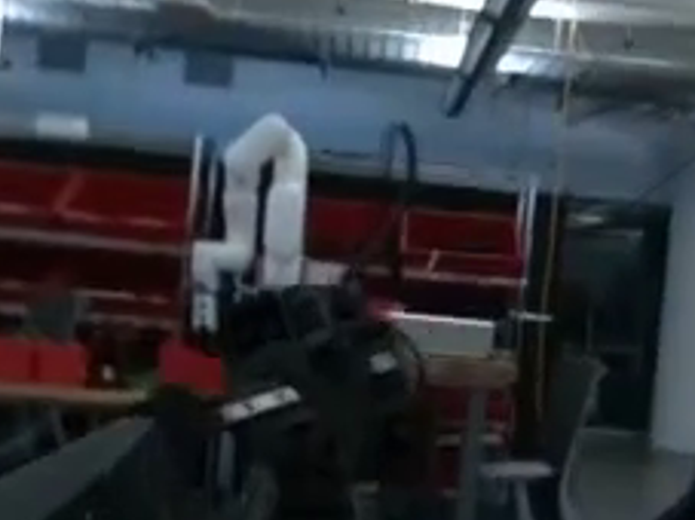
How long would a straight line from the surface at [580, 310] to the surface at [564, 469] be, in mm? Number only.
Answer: 1741
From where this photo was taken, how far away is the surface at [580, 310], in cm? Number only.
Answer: 473
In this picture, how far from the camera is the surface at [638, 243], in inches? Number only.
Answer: 188
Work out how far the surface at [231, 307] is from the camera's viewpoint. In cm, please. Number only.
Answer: 69
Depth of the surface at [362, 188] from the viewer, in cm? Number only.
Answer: 426
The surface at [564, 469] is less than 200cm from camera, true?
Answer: no
